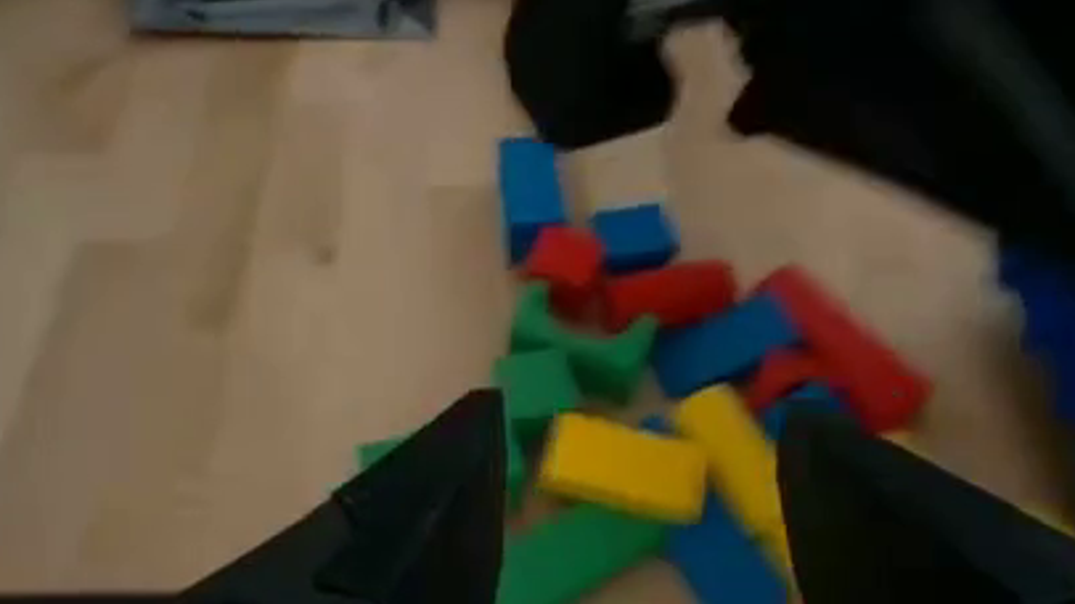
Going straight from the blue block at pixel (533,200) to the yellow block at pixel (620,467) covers fourteen centimetres.
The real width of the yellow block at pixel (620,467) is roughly three centimetres.
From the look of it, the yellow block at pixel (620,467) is thirty-three centimetres from the camera.
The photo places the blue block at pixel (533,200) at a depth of forty-two centimetres.
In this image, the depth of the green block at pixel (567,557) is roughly thirty-three centimetres.
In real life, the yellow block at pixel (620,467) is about six centimetres long.
